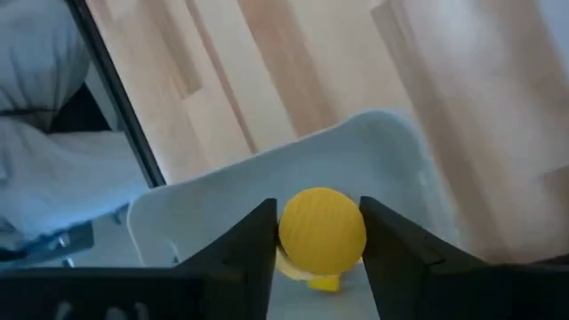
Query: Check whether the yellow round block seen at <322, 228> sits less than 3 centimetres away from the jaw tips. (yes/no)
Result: Yes
